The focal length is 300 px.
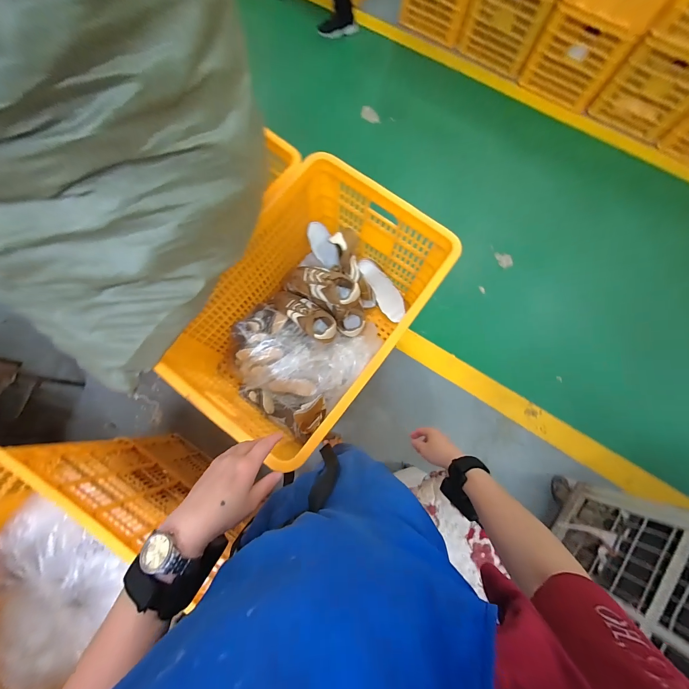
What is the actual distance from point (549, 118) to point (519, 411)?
75.14 inches

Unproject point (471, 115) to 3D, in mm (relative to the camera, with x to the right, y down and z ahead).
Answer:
(862, -1556, 2006)

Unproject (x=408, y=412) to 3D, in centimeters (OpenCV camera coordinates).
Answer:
(27.3, 29.0, 126.2)

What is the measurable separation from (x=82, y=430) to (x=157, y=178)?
124.8cm

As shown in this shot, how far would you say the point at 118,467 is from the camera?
780 mm

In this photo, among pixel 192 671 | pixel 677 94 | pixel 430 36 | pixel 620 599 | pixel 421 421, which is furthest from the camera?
pixel 430 36

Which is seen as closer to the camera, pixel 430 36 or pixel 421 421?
pixel 421 421

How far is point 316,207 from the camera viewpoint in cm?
81.3

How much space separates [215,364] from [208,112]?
657 millimetres

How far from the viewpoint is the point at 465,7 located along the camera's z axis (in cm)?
163.4

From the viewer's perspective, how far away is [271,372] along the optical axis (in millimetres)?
843

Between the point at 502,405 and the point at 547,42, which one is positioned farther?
the point at 547,42

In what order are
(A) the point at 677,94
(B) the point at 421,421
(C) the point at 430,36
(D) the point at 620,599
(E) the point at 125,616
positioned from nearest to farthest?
1. (E) the point at 125,616
2. (D) the point at 620,599
3. (B) the point at 421,421
4. (A) the point at 677,94
5. (C) the point at 430,36

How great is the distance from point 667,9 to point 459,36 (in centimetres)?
93.7

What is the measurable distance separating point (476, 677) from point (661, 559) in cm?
103.2

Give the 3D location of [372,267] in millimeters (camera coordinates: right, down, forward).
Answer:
(84, -235, 895)

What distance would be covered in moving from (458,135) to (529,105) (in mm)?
425

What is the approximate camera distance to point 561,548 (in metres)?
0.316

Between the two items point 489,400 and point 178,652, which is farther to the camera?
point 489,400

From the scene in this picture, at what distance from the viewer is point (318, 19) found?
1709 millimetres

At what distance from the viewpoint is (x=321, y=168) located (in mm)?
712

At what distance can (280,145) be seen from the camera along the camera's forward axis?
667mm

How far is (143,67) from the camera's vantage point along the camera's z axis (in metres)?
0.317
